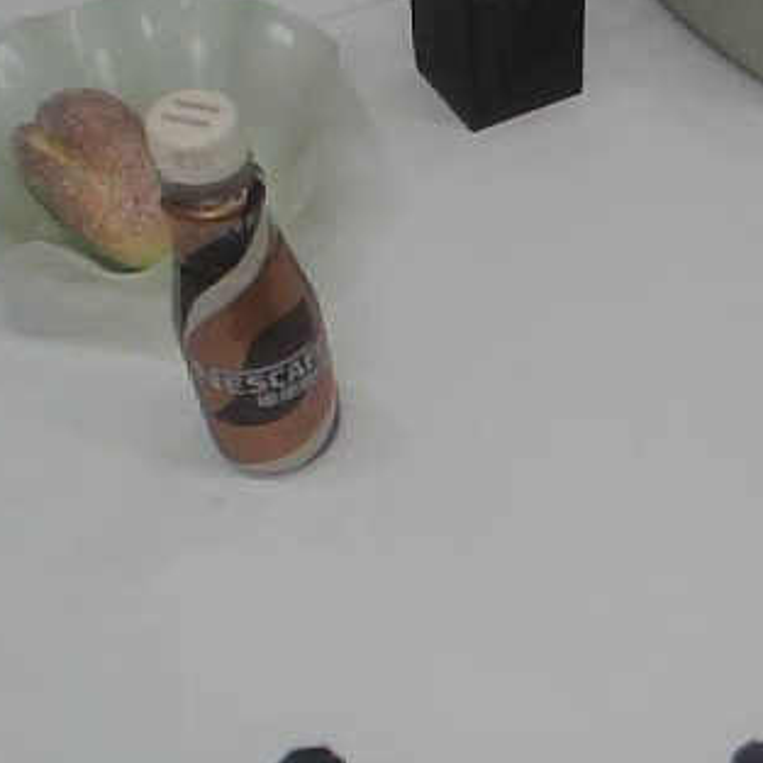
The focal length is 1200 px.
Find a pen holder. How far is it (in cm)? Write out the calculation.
Position in the image: (498, 32)
Edge pixels: (415, 49), (581, 49)
Apparent span = 581 - 415 = 166 px
True span ≈ 9.2 cm
Distance = focal length × true span / apparent span = 1200 × 9.2 / 166 = 66.5 cm
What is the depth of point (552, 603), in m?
0.477
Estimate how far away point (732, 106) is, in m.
0.666
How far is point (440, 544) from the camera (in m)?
0.495
